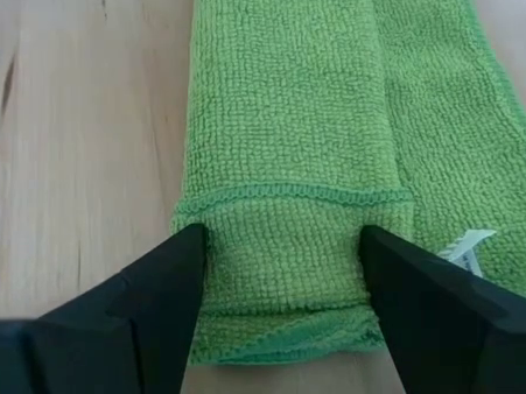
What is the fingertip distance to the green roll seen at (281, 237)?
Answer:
0.5 cm
